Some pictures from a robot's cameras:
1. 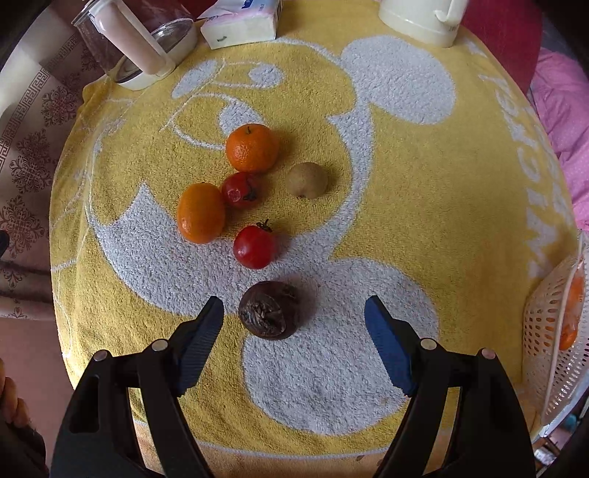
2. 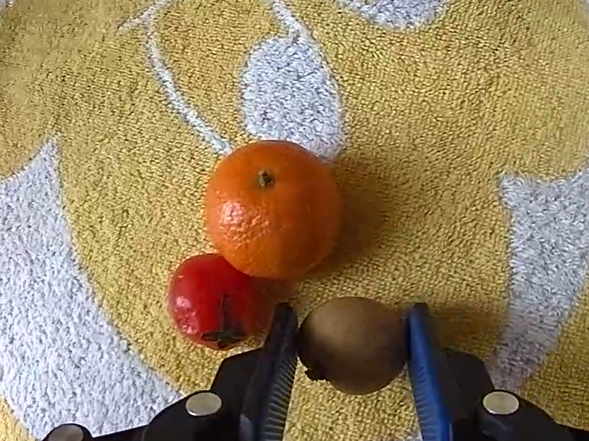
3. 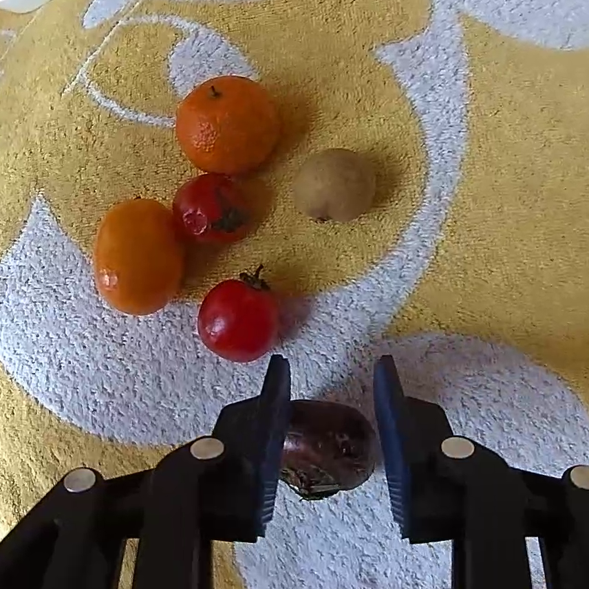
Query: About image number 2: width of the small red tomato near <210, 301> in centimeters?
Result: I'd estimate 3.0 centimetres.
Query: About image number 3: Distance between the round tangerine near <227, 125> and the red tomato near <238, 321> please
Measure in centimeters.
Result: Just about 6.8 centimetres.
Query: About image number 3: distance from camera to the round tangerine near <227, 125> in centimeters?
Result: I'd say 14.1 centimetres.
